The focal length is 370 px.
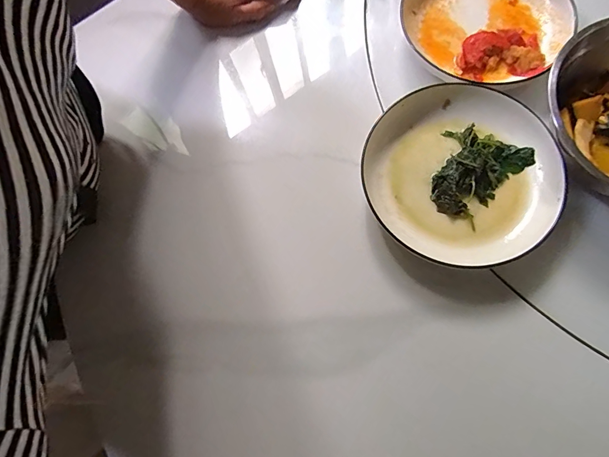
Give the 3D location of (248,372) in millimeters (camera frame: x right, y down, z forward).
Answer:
(-54, 143, 373)

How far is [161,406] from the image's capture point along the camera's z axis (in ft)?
1.22

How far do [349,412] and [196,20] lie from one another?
49.8 centimetres

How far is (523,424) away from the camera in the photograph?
1.126 feet

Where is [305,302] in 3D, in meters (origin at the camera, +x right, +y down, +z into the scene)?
(0.003, 0.078, 0.386)

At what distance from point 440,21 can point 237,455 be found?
541mm

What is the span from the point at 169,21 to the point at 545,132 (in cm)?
48.1

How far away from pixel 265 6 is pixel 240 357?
16.89 inches

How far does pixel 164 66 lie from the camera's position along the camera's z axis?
0.49 metres

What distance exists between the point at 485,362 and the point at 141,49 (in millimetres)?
555

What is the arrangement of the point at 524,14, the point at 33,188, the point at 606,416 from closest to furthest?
the point at 33,188 → the point at 606,416 → the point at 524,14

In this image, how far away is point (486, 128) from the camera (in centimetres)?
39.4

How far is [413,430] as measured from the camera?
0.34m

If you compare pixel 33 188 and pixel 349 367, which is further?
pixel 349 367

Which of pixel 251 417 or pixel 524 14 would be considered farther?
pixel 524 14

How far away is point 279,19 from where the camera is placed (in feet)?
1.62

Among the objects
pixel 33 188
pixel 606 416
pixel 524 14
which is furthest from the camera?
pixel 524 14

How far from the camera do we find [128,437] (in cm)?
36.3

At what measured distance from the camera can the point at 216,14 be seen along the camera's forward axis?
1.566ft

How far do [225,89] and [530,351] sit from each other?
46.3cm

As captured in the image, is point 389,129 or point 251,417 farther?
point 389,129

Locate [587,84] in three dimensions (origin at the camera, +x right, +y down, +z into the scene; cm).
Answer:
(33.7, -17.1, 40.4)

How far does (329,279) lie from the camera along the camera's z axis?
391mm
